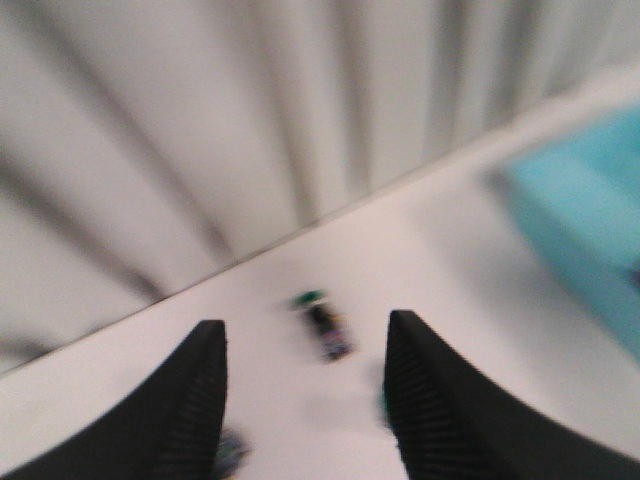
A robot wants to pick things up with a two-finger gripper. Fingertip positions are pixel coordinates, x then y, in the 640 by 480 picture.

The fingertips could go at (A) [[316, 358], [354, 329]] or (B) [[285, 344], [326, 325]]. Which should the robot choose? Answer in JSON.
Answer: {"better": "A", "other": "finger_hits_object"}

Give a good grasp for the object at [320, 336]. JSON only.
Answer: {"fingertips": [[306, 339], [346, 317]]}

